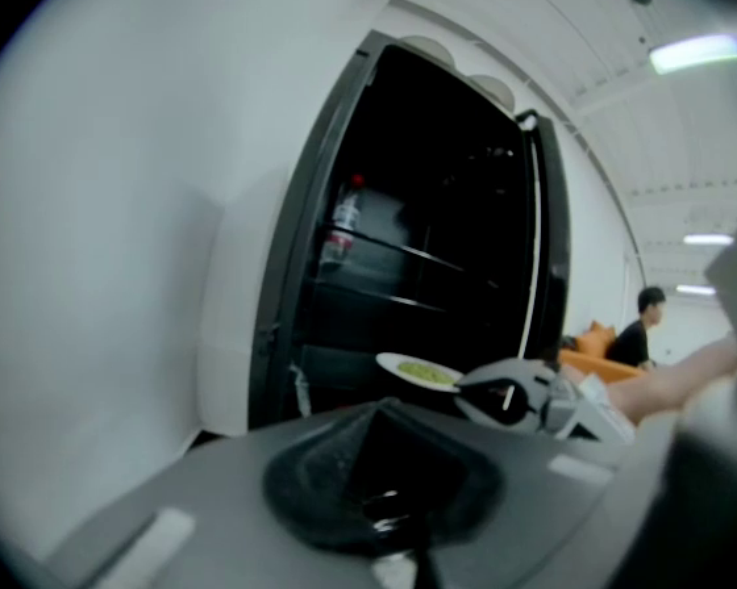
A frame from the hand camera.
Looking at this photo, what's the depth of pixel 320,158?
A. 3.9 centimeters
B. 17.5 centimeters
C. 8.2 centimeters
B
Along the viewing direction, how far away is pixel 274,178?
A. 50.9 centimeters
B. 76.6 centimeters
A
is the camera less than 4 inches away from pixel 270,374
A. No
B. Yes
A
